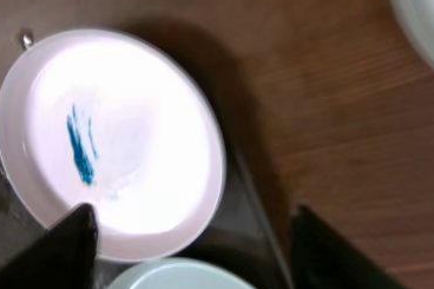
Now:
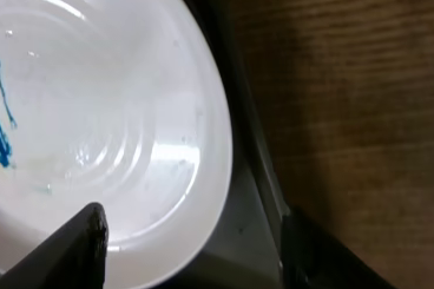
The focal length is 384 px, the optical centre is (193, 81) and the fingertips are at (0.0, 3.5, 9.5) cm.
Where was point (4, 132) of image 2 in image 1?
[89, 161]
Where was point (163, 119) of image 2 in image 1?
[181, 147]
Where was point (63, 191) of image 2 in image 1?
[125, 195]
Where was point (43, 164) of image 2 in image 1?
[114, 179]
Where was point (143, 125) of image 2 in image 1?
[171, 152]
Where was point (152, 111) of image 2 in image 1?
[175, 143]
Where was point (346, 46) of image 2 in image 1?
[277, 100]
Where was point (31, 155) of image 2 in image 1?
[107, 173]
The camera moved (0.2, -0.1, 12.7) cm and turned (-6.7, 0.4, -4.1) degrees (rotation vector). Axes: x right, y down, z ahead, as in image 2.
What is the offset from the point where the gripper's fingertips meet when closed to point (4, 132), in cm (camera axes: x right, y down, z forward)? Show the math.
Same point in image 1: (89, 161)
Lens distortion: small
With the camera's turn undone = (89, 161) rotated by (6.7, -0.4, 4.1) degrees = (84, 108)
Disparity in x = 84 - 4 = 80 px
Pixels from centre = 84 - 193 = -109 px
Depth = (focal length * move right - pixels from centre * move ahead) / disparity = (384 * 0.2 - (-109) * 12.7) / 80 = (76.8 - (-1384.3)) / 80 = 1461.1 / 80 = 18.3 cm
Right of the camera = (x - centre x) * depth / focal length = (4 - 193) * 18.3 / 384 = -9.0 cm
Down from the camera = (y - centre y) * depth / focal length = (132 - 81) * 18.3 / 384 = 2.4 cm
From the fingertips = (right, down, depth) - fingertips = (-9.0, 2.4, 18.3) - (0.0, 3.5, 9.5) = (-9.0, -1.1, 8.8) cm
Is that point where the fingertips would close? no
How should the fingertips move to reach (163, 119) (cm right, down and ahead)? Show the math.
Same point in image 1: (181, 147)
Lens distortion: small
With the camera's turn undone = (181, 147) rotated by (6.7, -0.4, 4.1) degrees = (175, 100)
Disparity in y = 100 - 119 = -19 px
Pixels from centre = 100 - 81 = 19 px
Depth = (focal length * move down - pixels from centre * move ahead) / disparity = (384 * (-0.1) - 19 * 12.7) / (-19) = (-38.4 - 241.3) / (-19) = -279.7 / (-19) = 14.7 cm
Right of the camera = (x - centre x) * depth / focal length = (163 - 193) * 14.7 / 384 = -1.1 cm
Down from the camera = (y - centre y) * depth / focal length = (119 - 81) * 14.7 / 384 = 1.5 cm
From the fingertips = (right, down, depth) - fingertips = (-1.1, 1.5, 14.7) - (0.0, 3.5, 9.5) = (-1.1, -2.0, 5.2) cm
Is that point where the fingertips would close? no
